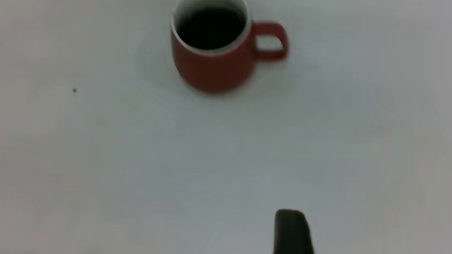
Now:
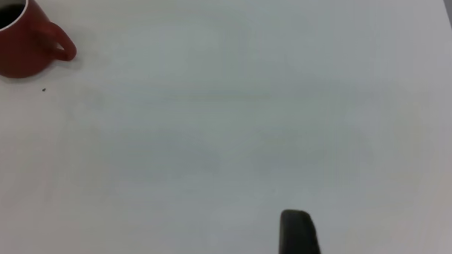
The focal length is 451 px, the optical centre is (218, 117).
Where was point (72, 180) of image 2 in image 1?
[97, 204]
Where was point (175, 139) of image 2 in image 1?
[213, 171]
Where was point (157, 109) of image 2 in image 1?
[196, 132]
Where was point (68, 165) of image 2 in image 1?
[95, 185]
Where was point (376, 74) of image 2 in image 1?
[451, 122]
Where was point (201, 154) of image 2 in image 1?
[239, 193]
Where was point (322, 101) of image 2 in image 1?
[383, 147]
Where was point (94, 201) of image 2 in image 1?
[118, 232]
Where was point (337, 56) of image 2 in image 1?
[409, 93]
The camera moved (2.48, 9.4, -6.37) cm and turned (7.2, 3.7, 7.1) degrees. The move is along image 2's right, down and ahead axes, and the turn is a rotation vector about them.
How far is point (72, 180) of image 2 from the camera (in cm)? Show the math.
Match in image 1: (97, 204)
Lens distortion: small
With the camera's turn undone = (97, 204) rotated by (-7.2, -3.7, -7.1) degrees = (76, 284)
Parallax in y = 284 - 180 = 104 px
Pixels from centre = 284 - 117 = 167 px
Depth = (focal length × move down - pixels from centre × move ahead) / parallax = (451 × 9.4 - 167 × (-6.37)) / 104 = (4239.4 - (-1063.79)) / 104 = 5303.19 / 104 = 51.0 cm
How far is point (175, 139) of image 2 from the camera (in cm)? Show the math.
Match in image 1: (213, 171)
Lens distortion: small
With the camera's turn undone = (213, 171) rotated by (-7.2, -3.7, -7.1) degrees = (194, 232)
Parallax in y = 232 - 139 = 93 px
Pixels from centre = 232 - 117 = 115 px
Depth = (focal length × move down - pixels from centre × move ahead) / parallax = (451 × 9.4 - 115 × (-6.37)) / 93 = (4239.4 - (-732.55)) / 93 = 4971.95 / 93 = 53.5 cm
